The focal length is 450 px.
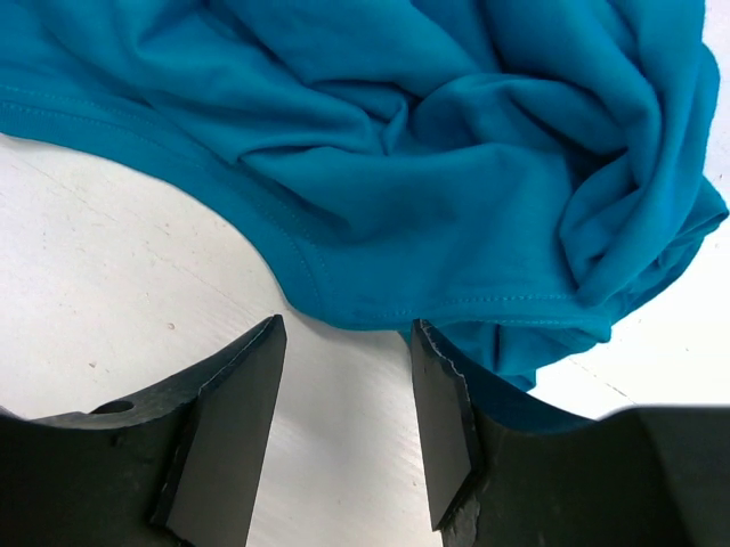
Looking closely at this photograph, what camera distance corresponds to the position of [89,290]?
19.1 cm

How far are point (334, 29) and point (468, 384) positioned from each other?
0.419 ft

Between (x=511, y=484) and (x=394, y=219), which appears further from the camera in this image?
(x=394, y=219)

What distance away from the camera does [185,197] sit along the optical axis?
192 mm

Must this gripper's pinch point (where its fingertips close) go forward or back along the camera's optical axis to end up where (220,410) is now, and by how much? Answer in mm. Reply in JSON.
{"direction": "back", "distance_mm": 66}

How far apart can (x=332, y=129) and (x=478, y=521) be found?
13.6 centimetres

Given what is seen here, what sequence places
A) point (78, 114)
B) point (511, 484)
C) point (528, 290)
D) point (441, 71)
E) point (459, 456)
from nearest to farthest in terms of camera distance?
point (511, 484) < point (459, 456) < point (528, 290) < point (441, 71) < point (78, 114)

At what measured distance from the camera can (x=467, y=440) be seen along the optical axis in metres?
0.079

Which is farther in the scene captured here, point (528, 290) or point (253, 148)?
point (253, 148)

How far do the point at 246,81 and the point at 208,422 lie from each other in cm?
12.5

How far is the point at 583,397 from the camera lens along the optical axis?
0.201 m

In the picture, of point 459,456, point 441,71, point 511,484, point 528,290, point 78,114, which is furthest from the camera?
point 78,114

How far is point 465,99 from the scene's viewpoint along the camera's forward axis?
0.481 ft

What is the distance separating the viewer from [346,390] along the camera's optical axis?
19.7 centimetres

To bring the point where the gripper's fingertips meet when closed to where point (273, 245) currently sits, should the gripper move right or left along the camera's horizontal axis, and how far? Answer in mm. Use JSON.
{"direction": "left", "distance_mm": 33}

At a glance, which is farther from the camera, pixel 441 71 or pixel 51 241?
pixel 51 241

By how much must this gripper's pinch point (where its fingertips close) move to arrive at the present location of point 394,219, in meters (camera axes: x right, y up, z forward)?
(0.017, 0.039, 0.015)

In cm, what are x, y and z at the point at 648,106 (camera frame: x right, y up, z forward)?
(7.2, 4.4, 11.2)

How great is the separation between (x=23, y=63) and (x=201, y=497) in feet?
0.652

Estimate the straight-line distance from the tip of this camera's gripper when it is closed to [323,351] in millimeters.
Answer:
50

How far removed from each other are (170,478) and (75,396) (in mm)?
165

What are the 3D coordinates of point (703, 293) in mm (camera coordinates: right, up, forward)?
(156, -6, 204)

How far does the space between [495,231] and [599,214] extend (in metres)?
0.030

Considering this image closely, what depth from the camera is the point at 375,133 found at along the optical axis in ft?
0.554

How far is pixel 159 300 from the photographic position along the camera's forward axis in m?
0.192

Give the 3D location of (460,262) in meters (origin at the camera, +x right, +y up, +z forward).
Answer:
(0.032, 0.006, 0.150)

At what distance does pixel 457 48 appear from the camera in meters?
0.155
